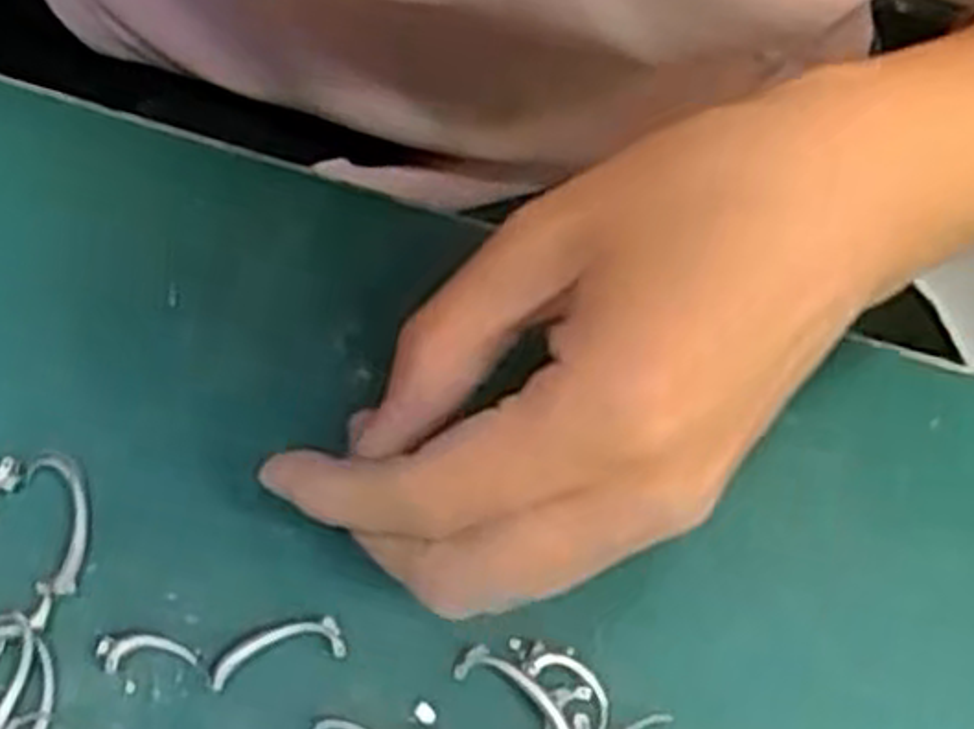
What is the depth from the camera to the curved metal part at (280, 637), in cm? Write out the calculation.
Edge pixels: (209, 671), (344, 637)
True size across the line of sight ≈ 3.0 cm
Apparent size = sqrt((344 - 209)^2 + (671 - 637)^2) = 139 px
Focal length ≈ 1280 px
Depth = focal length * true size / apparent size = 1280 * 3.0 / 139 = 27.6 cm
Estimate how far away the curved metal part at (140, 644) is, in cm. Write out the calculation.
Edge pixels: (96, 657), (196, 651)
True size across the line of sight ≈ 2.2 cm
Apparent size = sqrt((196 - 96)^2 + (657 - 651)^2) = 100 px
Depth = focal length * true size / apparent size = 1280 * 2.2 / 100 = 28.2 cm
